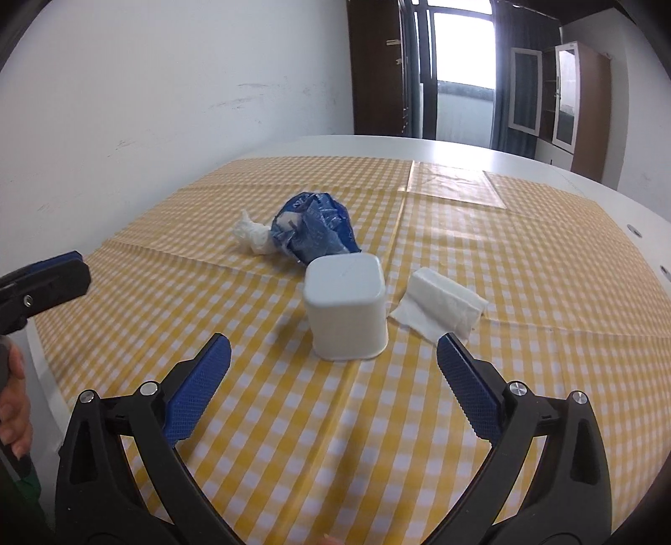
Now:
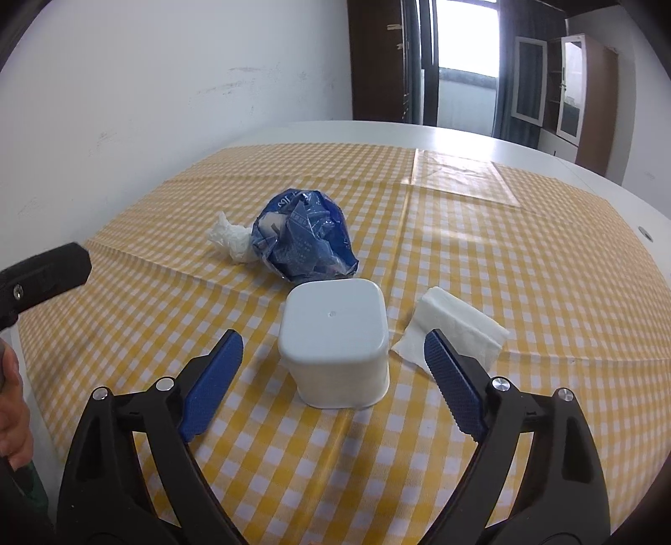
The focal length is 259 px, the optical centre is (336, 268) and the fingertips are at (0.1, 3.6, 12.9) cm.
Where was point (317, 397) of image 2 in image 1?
[329, 349]
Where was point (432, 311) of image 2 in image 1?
[421, 284]
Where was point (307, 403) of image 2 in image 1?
[321, 357]
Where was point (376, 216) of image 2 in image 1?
[376, 218]
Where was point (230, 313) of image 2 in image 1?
[253, 293]
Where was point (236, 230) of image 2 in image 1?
[257, 226]
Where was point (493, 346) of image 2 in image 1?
[473, 310]
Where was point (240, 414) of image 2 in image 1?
[264, 368]
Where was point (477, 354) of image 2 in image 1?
[460, 315]
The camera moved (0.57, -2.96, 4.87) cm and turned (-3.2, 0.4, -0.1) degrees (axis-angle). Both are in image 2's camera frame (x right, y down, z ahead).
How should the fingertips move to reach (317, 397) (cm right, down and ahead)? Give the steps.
Same point in image 1: (329, 349)
Lens distortion: too large to triangulate
Estimated depth ≈ 13.9 cm
Right of the camera ≈ -1.1 cm
Down from the camera ≈ 7.6 cm
From the fingertips = (right, down, depth) - fingertips = (-1.1, 7.6, 13.9) - (0.1, 3.6, 12.9) = (-1.2, 4.0, 1.0) cm
Would closing now pinch that exact spot? no
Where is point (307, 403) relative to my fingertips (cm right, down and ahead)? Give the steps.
Same point in image 1: (321, 357)
Lens distortion: too large to triangulate
Estimated depth ≈ 14.9 cm
Right of the camera ≈ -1.8 cm
Down from the camera ≈ 8.6 cm
From the fingertips = (right, down, depth) - fingertips = (-1.8, 8.6, 14.9) - (0.1, 3.6, 12.9) = (-1.9, 5.0, 2.0) cm
Would closing now pinch that exact spot? no
